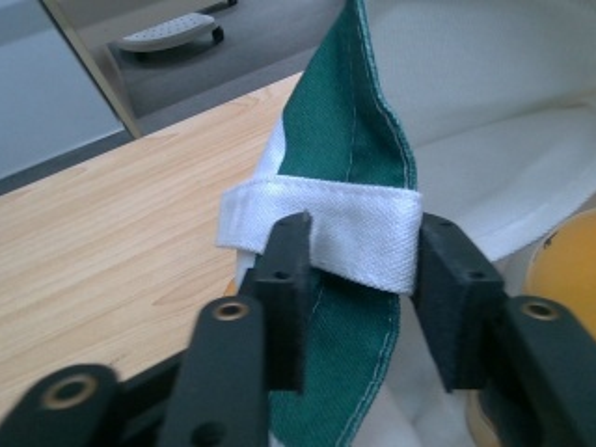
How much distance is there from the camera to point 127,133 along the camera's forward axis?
4.585ft

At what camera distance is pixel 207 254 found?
11.24 inches

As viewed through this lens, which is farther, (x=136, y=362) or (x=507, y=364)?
(x=136, y=362)

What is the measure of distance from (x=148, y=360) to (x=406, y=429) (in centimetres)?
15.2

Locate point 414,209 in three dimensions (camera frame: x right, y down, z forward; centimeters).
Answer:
(2.8, -0.3, 9.6)

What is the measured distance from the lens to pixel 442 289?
8.0cm

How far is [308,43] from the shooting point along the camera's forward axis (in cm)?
163.3

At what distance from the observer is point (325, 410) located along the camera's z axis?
11.9cm

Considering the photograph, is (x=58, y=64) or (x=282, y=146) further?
(x=58, y=64)

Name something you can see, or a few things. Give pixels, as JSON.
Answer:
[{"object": "tote bag", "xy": [522, 103]}]

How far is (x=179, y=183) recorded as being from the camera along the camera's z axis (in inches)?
13.24

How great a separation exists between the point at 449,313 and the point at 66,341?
0.860ft

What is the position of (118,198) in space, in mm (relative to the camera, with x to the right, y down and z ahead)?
(-146, -21, 338)

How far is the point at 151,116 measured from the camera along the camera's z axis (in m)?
1.509

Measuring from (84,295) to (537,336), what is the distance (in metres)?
0.290

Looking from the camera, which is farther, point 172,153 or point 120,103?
point 120,103

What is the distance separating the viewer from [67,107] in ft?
4.125

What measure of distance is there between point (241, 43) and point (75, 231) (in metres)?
1.600
